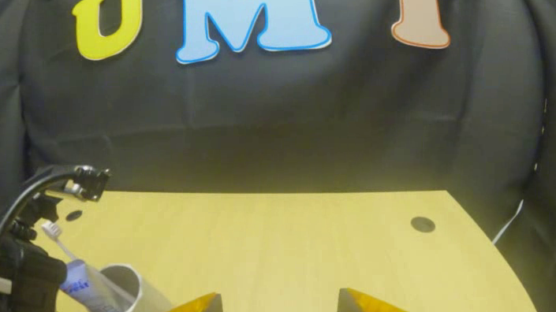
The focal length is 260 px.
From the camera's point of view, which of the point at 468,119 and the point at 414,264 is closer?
the point at 414,264

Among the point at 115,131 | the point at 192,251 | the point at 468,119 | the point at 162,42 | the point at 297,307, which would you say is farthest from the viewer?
the point at 115,131

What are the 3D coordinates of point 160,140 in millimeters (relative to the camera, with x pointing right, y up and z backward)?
(-292, 51, -584)

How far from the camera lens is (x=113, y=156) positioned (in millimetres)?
603

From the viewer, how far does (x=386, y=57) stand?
43.6 cm

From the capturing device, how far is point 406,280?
0.943 ft

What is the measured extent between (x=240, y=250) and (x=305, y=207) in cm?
17.7

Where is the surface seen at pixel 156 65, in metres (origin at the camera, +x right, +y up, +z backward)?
(-0.286, 0.258, -0.523)

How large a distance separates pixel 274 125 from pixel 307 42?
0.210m

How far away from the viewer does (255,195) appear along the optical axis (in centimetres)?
57.7

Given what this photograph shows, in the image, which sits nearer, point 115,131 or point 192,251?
point 192,251

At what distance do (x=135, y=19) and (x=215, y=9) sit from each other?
23.1cm

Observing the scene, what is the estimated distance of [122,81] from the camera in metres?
0.540

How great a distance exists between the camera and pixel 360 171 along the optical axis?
1.778 feet

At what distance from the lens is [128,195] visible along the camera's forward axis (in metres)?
0.597

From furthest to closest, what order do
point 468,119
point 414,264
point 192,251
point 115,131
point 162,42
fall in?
point 115,131 → point 162,42 → point 468,119 → point 192,251 → point 414,264

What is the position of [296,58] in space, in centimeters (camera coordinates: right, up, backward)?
(3.6, 22.2, -47.0)

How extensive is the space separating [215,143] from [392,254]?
447 mm

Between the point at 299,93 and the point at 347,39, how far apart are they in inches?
6.40

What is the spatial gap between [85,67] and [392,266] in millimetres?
880

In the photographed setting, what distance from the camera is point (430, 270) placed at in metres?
0.298

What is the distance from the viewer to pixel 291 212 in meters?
0.492

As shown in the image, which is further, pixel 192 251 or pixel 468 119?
pixel 468 119
